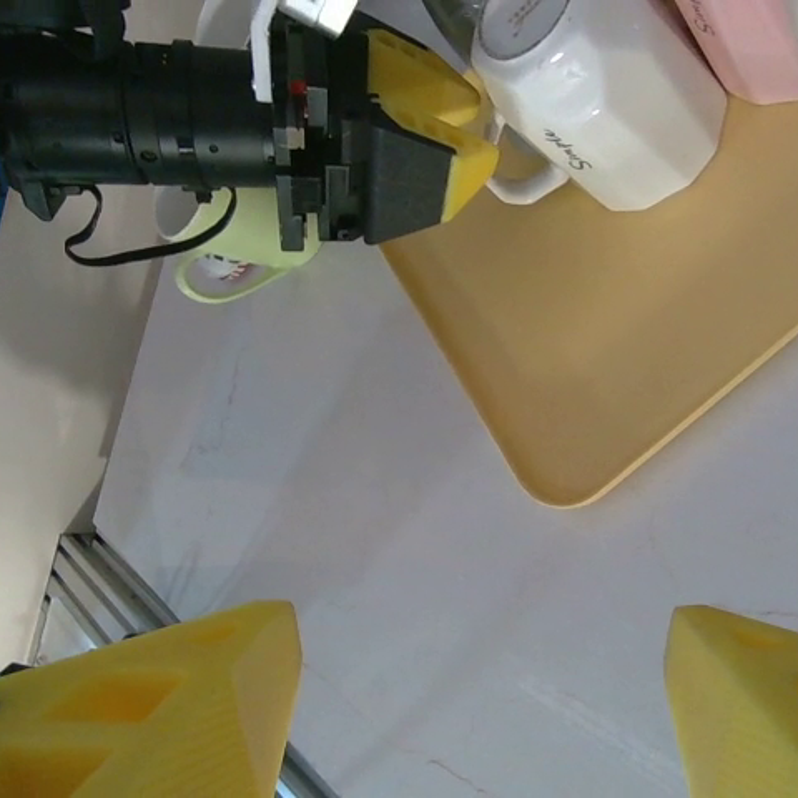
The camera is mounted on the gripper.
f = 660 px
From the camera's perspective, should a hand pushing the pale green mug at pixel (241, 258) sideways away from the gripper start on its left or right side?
Right
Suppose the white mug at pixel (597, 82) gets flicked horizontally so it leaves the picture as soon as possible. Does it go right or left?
Right
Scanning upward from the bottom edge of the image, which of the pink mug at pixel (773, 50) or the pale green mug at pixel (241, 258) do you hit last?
The pink mug
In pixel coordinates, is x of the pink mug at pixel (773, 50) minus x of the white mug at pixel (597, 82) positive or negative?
Positive
